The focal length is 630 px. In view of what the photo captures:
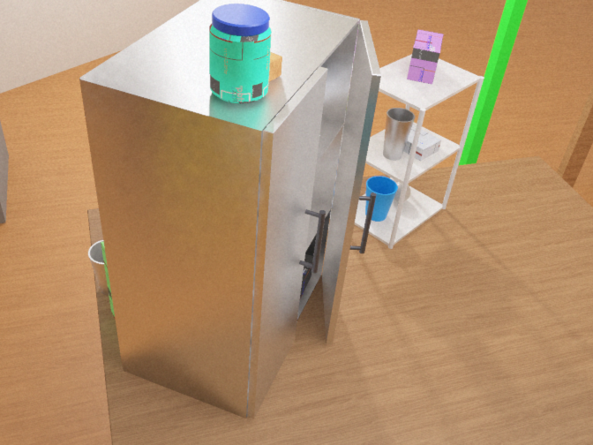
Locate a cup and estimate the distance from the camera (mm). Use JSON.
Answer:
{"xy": [381, 199], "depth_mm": 1610}

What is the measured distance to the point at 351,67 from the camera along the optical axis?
3.806 feet

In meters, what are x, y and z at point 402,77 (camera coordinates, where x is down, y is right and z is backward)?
(-0.338, 0.248, -1.463)

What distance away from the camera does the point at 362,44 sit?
1061 mm

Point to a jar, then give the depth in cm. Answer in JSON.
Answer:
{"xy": [239, 52], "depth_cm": 78.9}

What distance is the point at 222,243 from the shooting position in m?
0.936

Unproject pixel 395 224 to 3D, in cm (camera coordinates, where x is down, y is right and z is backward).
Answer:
(0.5, 24.5, -155.0)

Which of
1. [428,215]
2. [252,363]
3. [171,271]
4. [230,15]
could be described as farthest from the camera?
[428,215]

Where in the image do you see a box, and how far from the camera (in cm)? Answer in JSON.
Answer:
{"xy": [424, 56], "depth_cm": 141.1}

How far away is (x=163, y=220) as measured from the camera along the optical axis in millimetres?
955

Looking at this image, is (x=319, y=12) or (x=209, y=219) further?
(x=319, y=12)

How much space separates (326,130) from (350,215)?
0.193 m

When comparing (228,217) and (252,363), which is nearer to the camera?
(228,217)

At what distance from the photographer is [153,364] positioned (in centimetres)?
119.8

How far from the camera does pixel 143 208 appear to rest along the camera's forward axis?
37.67 inches

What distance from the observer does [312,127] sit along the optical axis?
96.5 cm

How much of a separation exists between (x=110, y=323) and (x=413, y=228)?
2.605 ft

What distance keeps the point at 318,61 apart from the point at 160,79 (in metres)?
0.242

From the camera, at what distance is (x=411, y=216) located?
1.697 meters

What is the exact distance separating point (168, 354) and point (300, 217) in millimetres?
361
